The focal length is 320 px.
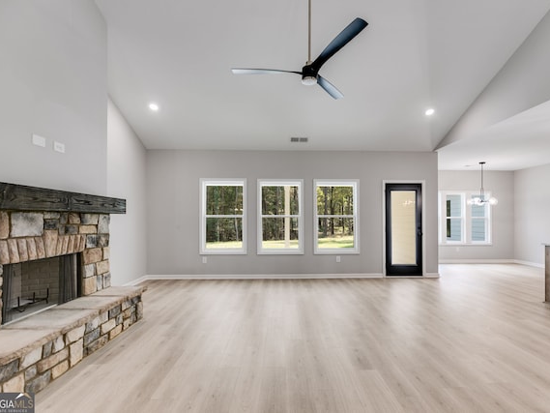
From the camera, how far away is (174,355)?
9.58ft

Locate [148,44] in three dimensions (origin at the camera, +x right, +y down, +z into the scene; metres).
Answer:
(-1.66, -2.12, 4.29)

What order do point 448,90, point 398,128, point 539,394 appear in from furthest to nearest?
point 398,128 → point 448,90 → point 539,394

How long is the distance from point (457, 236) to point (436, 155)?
11.0 feet

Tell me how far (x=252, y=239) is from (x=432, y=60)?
4.42 metres

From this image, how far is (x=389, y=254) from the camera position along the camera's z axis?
267 inches

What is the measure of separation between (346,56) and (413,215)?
384cm

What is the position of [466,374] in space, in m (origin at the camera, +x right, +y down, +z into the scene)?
(1.50, 1.32, 2.51)

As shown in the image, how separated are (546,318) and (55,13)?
6355 millimetres

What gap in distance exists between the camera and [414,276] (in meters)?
6.72

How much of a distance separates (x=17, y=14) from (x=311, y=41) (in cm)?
298

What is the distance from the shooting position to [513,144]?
19.4ft

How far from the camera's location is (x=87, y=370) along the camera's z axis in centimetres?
265

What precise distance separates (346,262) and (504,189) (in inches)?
220

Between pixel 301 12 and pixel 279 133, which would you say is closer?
pixel 301 12

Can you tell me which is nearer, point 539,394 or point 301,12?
point 539,394

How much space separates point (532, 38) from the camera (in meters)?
3.94

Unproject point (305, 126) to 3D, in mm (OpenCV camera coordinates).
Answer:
(576, -1485, 5972)

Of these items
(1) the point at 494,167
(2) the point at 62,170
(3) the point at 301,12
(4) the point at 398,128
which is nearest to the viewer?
(2) the point at 62,170

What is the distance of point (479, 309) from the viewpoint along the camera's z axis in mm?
4293

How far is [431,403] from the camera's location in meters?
2.12

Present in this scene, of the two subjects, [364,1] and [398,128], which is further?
[398,128]

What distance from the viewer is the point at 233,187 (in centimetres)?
690
